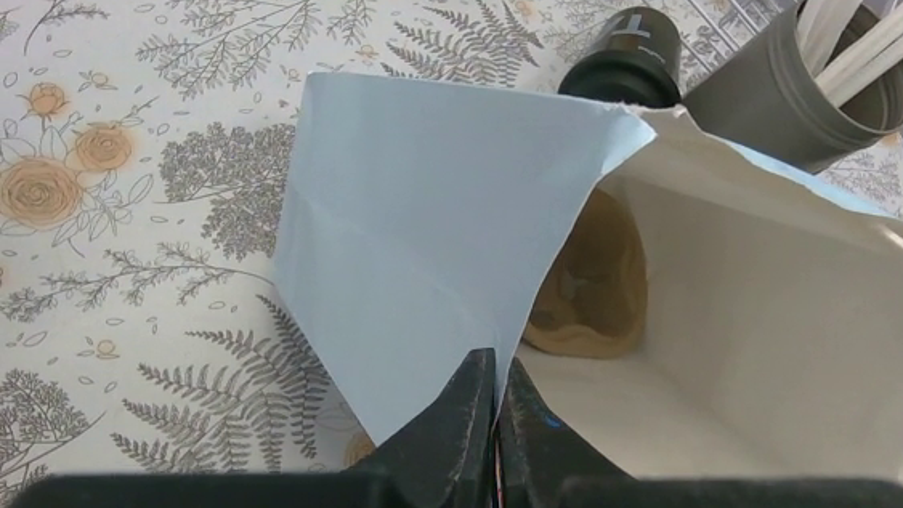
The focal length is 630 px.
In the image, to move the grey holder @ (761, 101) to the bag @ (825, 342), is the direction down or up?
down

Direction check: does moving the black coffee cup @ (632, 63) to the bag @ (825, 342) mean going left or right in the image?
right

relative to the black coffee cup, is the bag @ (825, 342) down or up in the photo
down

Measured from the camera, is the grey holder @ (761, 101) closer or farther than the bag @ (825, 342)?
farther

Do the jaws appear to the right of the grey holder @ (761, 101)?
no

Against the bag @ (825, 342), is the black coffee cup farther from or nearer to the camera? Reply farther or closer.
farther

